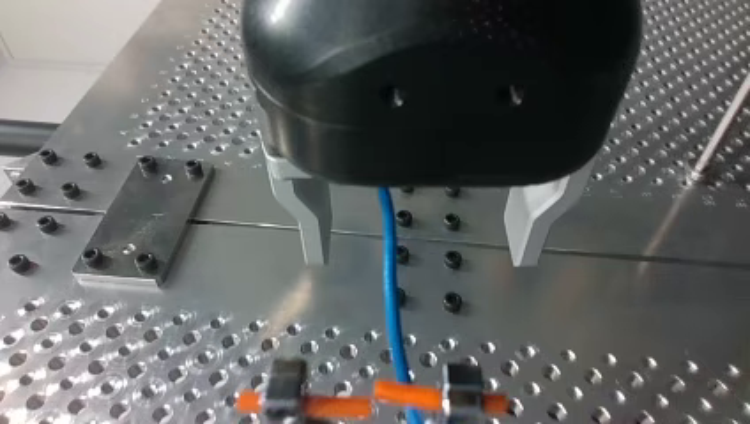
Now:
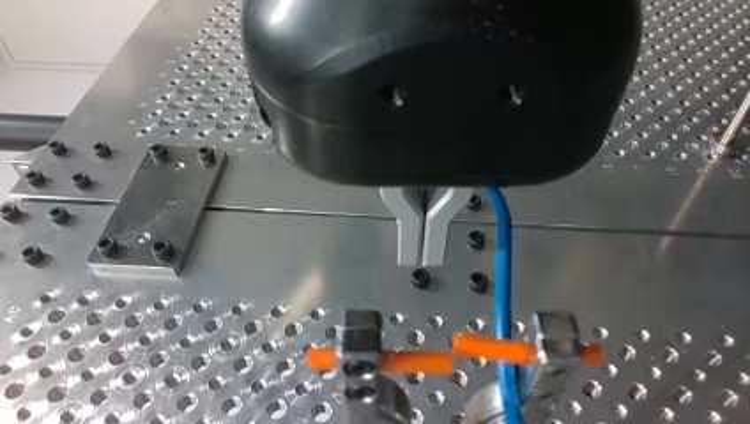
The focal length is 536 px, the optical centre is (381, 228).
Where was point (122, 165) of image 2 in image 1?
[111, 175]
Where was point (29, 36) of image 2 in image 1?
[30, 34]
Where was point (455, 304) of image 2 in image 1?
[429, 323]
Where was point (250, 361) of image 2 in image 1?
[225, 375]
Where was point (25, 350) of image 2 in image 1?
[7, 357]
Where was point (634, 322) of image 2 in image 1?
[601, 347]
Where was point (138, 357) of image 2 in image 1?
[117, 368]
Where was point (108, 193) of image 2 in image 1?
[96, 203]
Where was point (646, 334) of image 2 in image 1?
[612, 358]
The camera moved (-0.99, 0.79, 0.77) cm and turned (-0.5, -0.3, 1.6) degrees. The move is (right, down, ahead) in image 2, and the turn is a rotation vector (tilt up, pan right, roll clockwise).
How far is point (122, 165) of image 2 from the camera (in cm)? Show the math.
Same point in image 1: (111, 175)
Lens distortion: small
Corrected for the turn = (111, 175) rotated by (0.5, 0.3, -1.6) degrees = (113, 178)
Disparity in y = 178 - 165 = 13 px
Pixels from centre = 178 - 228 = -50 px
Depth = (focal length * move down - pixels from centre * move ahead) / disparity = (536 * 0.79 - (-50) * 0.77) / 13 = (423.44 - (-38.5)) / 13 = 461.94 / 13 = 35.5 cm
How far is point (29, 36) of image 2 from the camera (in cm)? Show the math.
Same point in image 1: (30, 34)
Lens distortion: small
Corrected for the turn = (30, 34) rotated by (0.5, 0.3, -1.6) degrees = (28, 39)
Disparity in y = 39 - 36 = 3 px, too small to triangulate
Depth ≈ 159.6 cm
